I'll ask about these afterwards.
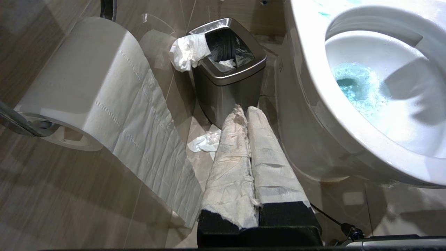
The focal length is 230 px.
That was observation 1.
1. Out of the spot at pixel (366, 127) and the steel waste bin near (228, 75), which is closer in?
the spot at pixel (366, 127)
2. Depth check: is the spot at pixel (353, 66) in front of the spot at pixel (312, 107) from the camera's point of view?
no
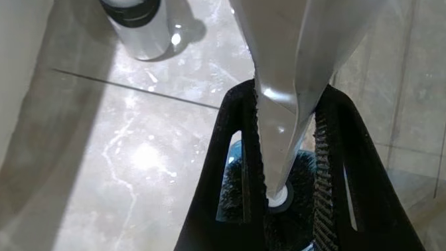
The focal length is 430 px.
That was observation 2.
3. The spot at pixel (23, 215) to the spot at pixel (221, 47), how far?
12.1 in
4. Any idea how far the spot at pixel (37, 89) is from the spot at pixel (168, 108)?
6.1 in
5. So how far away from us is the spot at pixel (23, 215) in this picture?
19.9 in
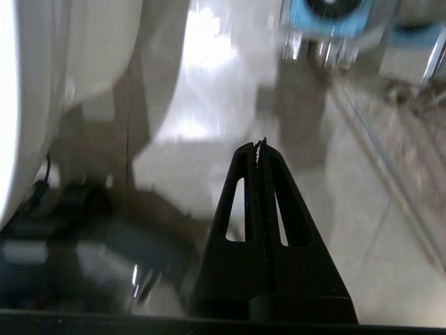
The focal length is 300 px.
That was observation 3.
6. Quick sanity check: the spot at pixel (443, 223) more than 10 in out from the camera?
yes
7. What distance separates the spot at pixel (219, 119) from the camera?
24.3 in
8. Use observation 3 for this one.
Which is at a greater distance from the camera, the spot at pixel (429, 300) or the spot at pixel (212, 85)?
the spot at pixel (429, 300)
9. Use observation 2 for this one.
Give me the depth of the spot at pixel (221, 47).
21.4 in
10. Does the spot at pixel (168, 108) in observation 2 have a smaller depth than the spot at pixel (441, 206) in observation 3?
yes
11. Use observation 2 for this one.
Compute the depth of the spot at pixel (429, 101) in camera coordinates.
21.1 in
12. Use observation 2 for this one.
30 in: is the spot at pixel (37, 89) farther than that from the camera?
no
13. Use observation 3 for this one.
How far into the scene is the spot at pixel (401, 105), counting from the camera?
21.7 in
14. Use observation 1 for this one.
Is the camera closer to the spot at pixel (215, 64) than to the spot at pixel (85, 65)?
no
